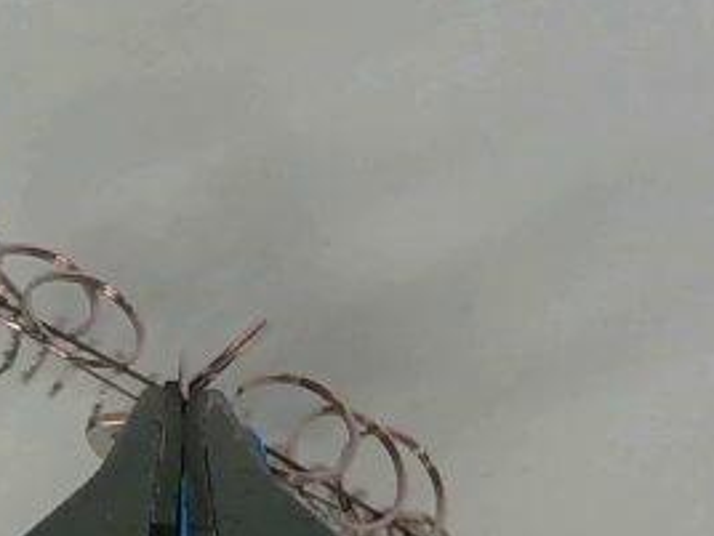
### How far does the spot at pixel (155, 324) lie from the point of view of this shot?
34.8 cm

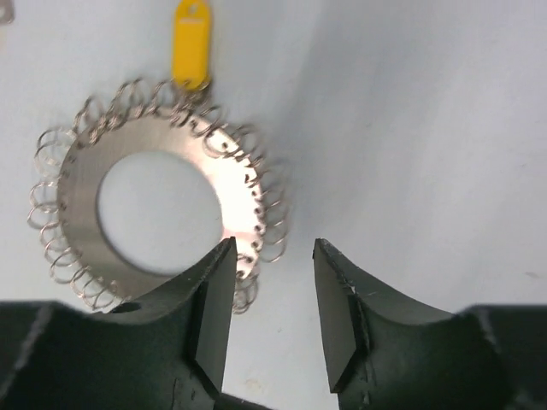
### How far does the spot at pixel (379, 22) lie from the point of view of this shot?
18.2 cm

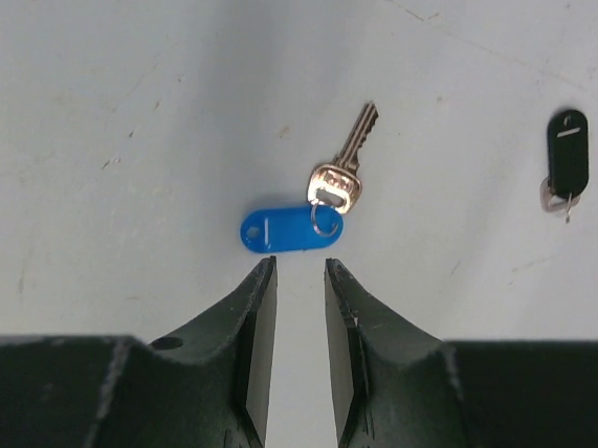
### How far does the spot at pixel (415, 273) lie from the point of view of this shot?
22.3 cm

